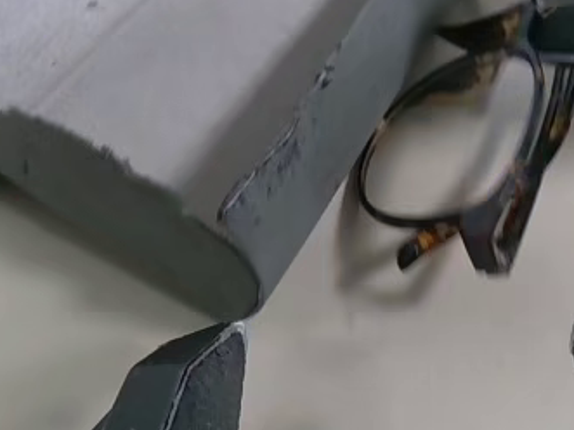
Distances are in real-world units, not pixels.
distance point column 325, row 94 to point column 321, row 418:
67mm
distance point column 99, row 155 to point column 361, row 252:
76mm
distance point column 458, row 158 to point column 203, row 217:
101mm
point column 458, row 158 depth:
192mm
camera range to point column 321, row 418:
143mm
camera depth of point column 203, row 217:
113mm
